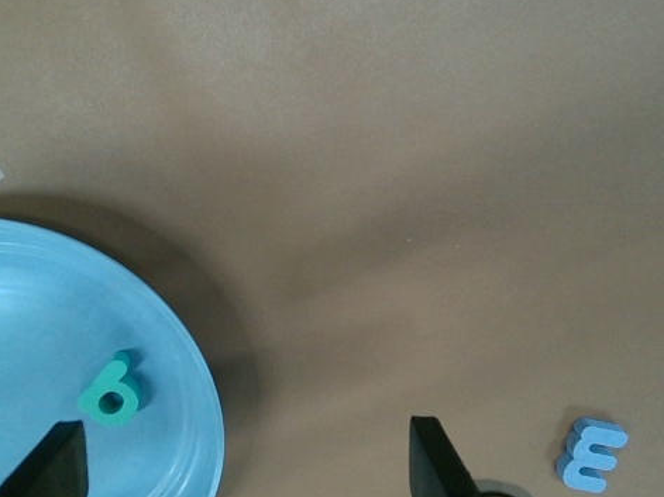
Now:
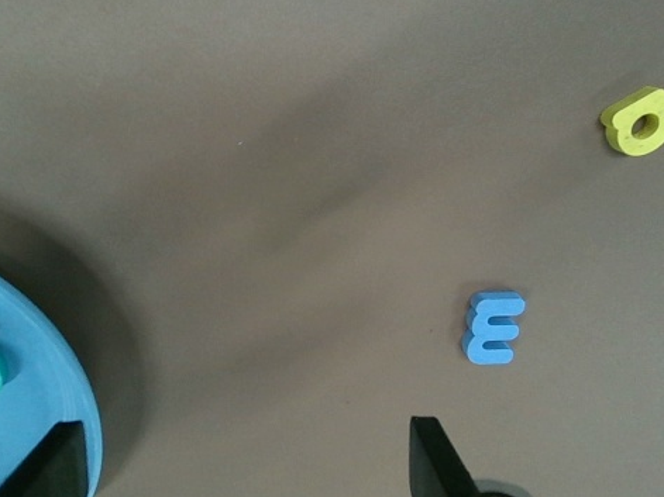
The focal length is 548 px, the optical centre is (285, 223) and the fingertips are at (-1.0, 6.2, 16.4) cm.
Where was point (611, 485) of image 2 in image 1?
out of view
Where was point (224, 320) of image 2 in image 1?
[345, 388]
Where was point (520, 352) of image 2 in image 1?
[613, 484]
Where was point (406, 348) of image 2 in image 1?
[505, 457]
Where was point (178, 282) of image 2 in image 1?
[313, 343]
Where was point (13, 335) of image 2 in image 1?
[156, 368]
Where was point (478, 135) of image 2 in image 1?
[615, 274]
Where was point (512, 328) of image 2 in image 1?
[610, 459]
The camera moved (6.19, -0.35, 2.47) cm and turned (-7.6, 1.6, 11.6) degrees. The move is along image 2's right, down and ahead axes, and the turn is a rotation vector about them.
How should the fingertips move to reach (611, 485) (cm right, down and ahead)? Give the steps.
In image 1: out of view, so can't triangulate
Estimated depth ≈ 31.3 cm
Right of the camera ≈ 18.9 cm
Down from the camera ≈ 15.2 cm
Offset = (right, down, depth) - fingertips = (18.9, 15.2, 31.3) - (-1.0, 6.2, 16.4) = (19.9, 9.0, 14.9) cm
Between the fingers? no
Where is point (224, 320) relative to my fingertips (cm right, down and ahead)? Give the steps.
In image 1: (345, 388)
Lens distortion: small
Without the rotation = (345, 388) rotated by (7.6, -1.6, -11.6) degrees = (352, 298)
Parallax in x = 352 - 224 = 128 px
Pixels from centre = 352 - 285 = 67 px
Depth = (focal length * move right - pixels from centre * move ahead) / parallax = (548 * 6.19 - 67 * 2.47) / 128 = (3392.12 - 165.49) / 128 = 3226.63 / 128 = 25.2 cm
Right of the camera = (x - centre x) * depth / focal length = (224 - 285) * 25.2 / 548 = -2.8 cm
Down from the camera = (y - centre y) * depth / focal length = (320 - 223) * 25.2 / 548 = 4.5 cm
Offset = (right, down, depth) - fingertips = (-2.8, 4.5, 25.2) - (-1.0, 6.2, 16.4) = (-1.8, -1.7, 8.8) cm
Between the fingers? no
